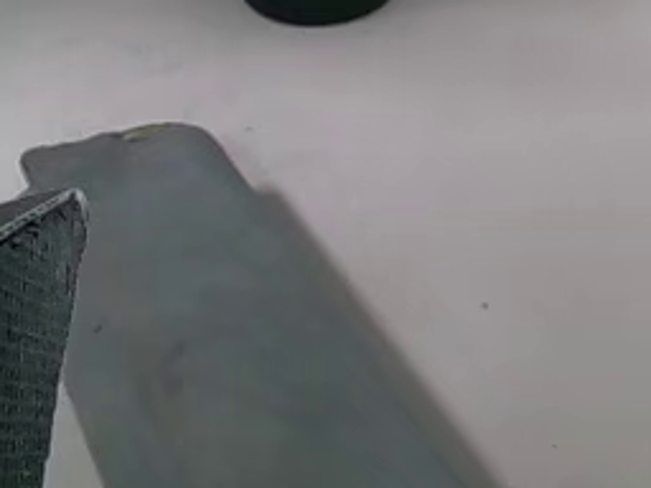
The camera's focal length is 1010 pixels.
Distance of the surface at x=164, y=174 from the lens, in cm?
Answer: around 24.0 cm
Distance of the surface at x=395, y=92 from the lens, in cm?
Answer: around 31.1 cm
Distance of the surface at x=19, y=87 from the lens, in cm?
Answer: around 32.4 cm
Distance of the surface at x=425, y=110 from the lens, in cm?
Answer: around 30.3 cm
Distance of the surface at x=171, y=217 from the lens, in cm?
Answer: around 22.8 cm
